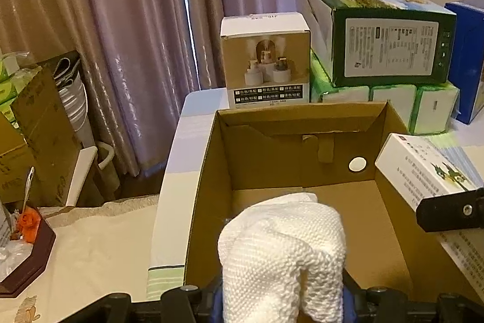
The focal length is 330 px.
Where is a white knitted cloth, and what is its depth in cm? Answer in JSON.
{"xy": [283, 252], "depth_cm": 11.1}
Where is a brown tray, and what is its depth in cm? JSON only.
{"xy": [31, 268], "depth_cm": 64.8}
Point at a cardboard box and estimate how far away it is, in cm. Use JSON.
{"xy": [266, 49], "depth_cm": 45.4}
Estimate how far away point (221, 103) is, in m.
0.651
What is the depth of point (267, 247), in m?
0.113
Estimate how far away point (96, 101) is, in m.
1.339
